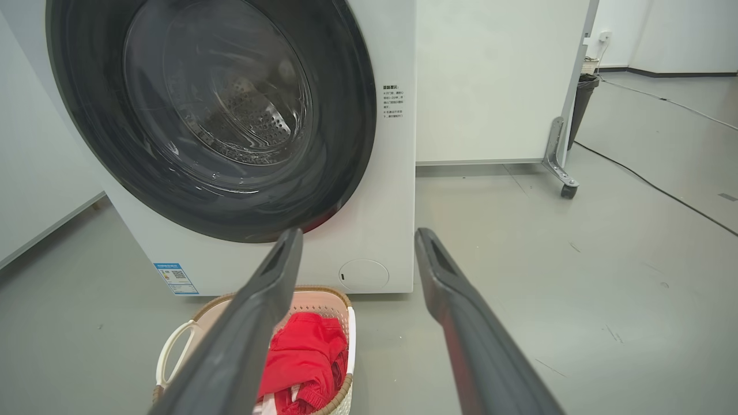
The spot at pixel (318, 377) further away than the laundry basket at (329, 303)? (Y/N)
N
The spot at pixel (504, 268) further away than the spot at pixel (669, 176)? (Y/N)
N
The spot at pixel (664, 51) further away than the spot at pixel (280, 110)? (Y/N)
Y
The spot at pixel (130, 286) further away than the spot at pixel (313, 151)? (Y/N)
Y
